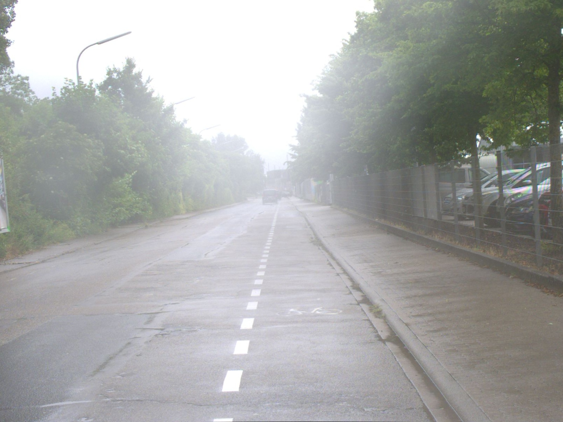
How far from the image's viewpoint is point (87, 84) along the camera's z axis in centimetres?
5578

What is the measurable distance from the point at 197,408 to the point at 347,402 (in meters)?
1.03

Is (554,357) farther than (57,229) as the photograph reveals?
No

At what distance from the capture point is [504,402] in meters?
7.89

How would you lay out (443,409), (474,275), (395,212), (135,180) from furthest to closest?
(135,180), (395,212), (474,275), (443,409)

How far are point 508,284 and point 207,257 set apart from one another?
11223mm

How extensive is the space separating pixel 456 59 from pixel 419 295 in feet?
12.5

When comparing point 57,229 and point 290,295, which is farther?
point 57,229

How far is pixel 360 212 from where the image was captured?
2103 inches

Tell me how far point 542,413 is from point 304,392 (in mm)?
1955

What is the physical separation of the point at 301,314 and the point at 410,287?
279 cm

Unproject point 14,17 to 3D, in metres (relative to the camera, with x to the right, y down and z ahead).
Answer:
(-7.88, -5.69, 35.69)

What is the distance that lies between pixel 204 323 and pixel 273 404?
522cm

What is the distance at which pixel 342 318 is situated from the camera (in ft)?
43.7

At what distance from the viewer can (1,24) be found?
37609mm

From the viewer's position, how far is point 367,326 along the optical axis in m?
12.7

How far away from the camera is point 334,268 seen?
70.5ft

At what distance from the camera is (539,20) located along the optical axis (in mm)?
15768

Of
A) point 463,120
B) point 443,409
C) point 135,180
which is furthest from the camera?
point 135,180

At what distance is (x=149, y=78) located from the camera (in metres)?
72.4

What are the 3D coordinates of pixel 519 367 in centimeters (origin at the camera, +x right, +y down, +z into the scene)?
(180, 118, 910)

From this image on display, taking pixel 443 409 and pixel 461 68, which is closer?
pixel 443 409

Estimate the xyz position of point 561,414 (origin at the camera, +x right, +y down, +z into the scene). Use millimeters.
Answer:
(1699, 1227, 7299)
